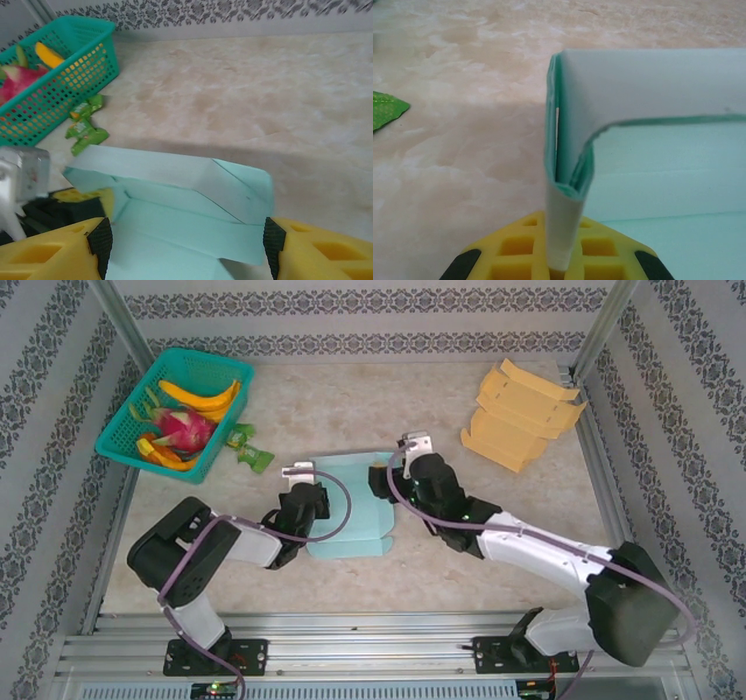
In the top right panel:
**Question:** what is distance of the surface at (438, 45) to the camera
**Answer:** 23.3cm

**Question:** what is distance of the paper box @ (653, 175) to the camera
**Answer:** 10.5cm

**Question:** what is distance of the surface at (533, 256) to the camera
**Answer:** 6.0cm

